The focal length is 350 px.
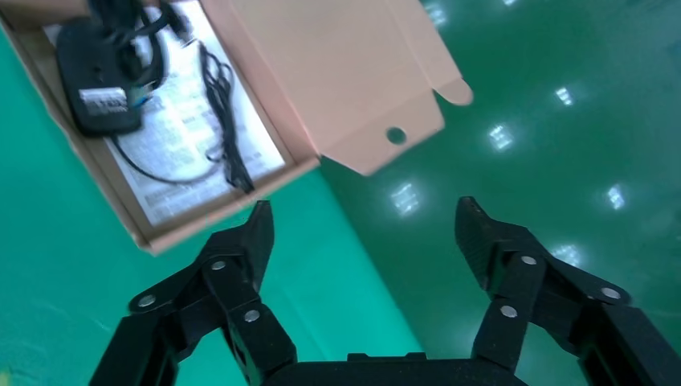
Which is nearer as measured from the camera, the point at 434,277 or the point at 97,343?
the point at 97,343

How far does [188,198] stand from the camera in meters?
0.35

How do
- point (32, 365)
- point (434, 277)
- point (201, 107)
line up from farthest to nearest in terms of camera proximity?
point (434, 277) > point (201, 107) > point (32, 365)

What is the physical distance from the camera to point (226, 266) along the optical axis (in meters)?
0.11

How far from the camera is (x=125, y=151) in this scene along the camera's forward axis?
332mm

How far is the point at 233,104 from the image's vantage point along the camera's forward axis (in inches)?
15.28

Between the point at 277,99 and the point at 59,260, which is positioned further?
the point at 277,99

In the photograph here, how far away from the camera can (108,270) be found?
311mm

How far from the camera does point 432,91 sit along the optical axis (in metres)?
0.44

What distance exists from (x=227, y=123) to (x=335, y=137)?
0.387ft

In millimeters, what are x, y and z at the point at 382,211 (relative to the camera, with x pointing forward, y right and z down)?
(449, 51, 19)

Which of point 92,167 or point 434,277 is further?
point 434,277

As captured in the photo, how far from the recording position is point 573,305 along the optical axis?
0.10 metres

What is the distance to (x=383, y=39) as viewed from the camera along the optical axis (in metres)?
0.42

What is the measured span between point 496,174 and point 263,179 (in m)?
0.36

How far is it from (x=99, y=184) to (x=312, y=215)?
0.685ft

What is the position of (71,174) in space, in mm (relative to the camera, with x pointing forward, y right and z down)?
(314, -245, -21)

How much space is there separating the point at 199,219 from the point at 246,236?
0.25 metres

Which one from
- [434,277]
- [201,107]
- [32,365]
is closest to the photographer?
[32,365]

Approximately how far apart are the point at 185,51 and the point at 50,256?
0.24 m

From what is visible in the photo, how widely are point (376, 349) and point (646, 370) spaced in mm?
366

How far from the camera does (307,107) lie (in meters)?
0.36

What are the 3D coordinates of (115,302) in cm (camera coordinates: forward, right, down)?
(30.9, -20.2, 9.4)
